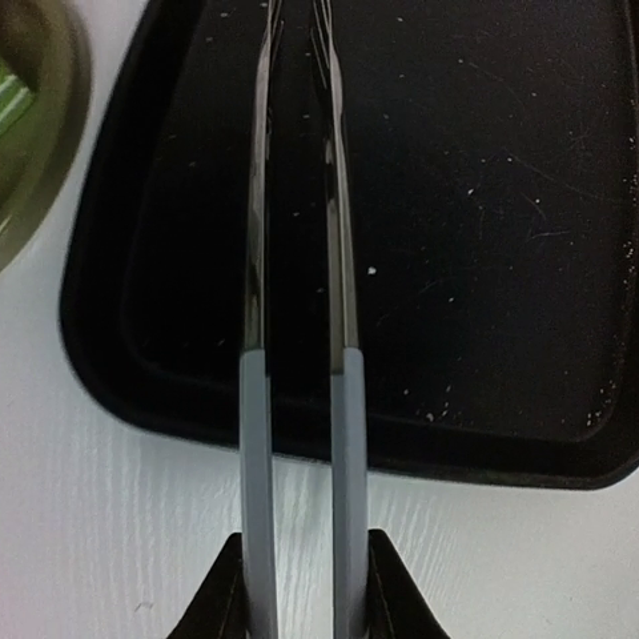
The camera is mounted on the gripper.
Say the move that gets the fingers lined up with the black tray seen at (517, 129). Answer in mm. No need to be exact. 89 millimetres to the right; 85 millimetres up
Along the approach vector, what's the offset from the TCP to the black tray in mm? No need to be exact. approx. 125 millimetres
